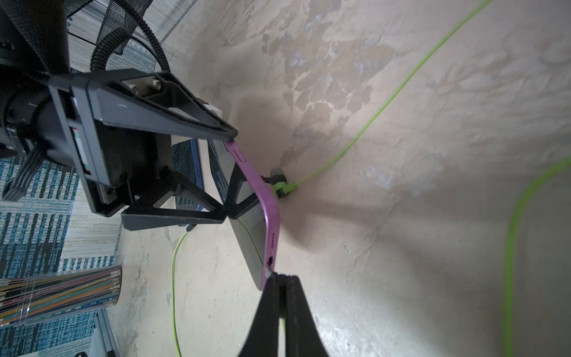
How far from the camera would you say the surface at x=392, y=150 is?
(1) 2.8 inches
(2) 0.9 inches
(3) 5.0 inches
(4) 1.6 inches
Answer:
(3)
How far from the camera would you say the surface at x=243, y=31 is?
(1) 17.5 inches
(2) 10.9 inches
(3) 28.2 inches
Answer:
(2)
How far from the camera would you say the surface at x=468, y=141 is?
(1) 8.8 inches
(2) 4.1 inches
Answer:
(2)
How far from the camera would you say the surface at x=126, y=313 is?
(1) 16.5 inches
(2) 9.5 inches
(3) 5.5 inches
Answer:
(1)
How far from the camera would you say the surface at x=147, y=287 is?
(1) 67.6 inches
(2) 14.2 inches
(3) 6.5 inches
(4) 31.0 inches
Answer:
(2)
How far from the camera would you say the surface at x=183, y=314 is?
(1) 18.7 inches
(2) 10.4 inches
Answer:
(2)
